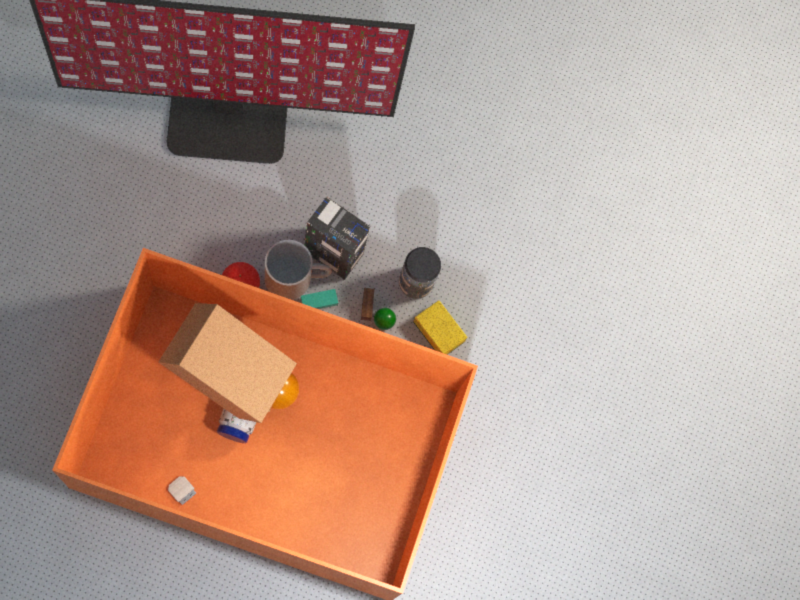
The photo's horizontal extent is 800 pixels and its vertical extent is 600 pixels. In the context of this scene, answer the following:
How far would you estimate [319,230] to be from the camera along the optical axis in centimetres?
256.6

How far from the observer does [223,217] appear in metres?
2.739

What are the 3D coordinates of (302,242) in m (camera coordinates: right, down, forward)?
(-0.182, -0.107, 2.741)

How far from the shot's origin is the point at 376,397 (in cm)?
267.7

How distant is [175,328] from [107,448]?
0.812ft

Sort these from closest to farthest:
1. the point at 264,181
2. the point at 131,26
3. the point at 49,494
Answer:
1. the point at 131,26
2. the point at 49,494
3. the point at 264,181

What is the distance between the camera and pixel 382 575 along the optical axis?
259.6cm

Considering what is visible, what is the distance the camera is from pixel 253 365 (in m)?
2.448

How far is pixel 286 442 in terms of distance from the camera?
8.661ft

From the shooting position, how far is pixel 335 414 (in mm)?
2661

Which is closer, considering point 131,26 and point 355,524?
point 131,26

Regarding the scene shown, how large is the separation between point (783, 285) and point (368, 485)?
885 millimetres

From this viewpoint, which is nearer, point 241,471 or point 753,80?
point 241,471

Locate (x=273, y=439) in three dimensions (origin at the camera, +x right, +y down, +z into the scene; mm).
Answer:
(-227, 250, 2639)

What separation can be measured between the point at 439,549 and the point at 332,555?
191 mm

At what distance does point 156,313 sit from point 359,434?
1.412 ft

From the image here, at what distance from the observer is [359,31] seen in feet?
7.819

